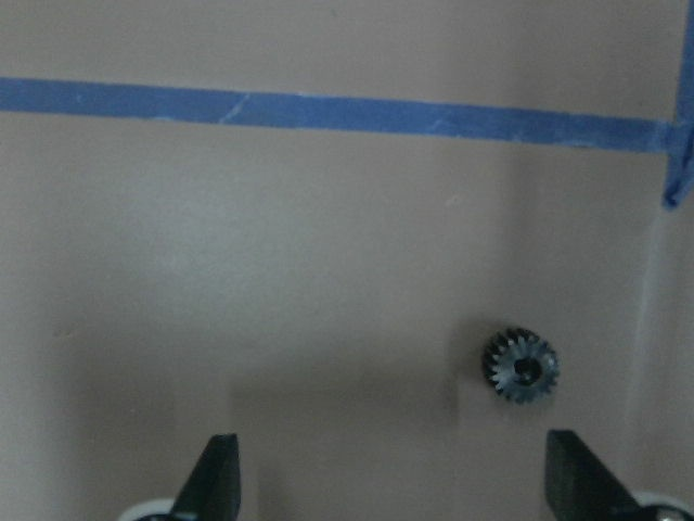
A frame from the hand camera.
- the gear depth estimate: 15.7 centimetres
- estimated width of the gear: 2.3 centimetres
